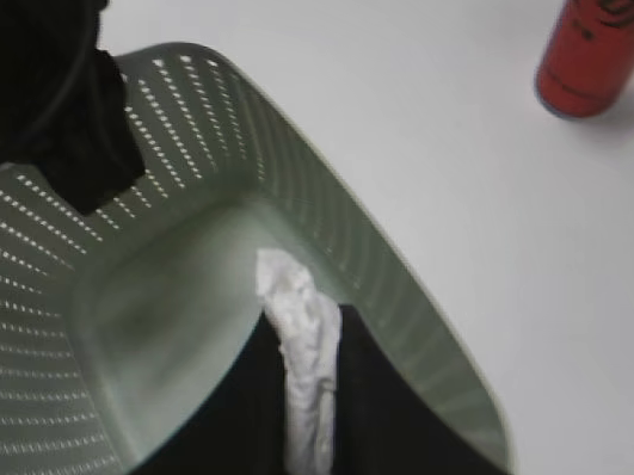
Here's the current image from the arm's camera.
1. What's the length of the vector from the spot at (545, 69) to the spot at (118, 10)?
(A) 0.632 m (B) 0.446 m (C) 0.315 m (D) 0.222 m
C
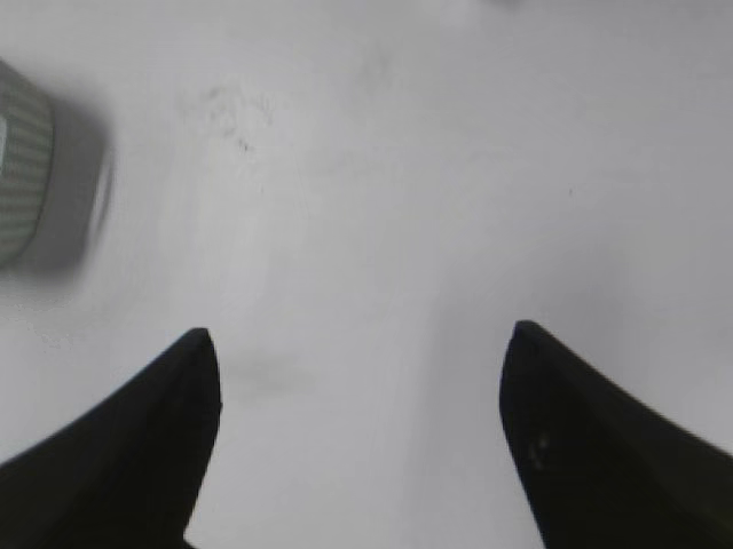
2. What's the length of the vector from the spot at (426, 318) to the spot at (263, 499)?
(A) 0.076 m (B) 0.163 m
B
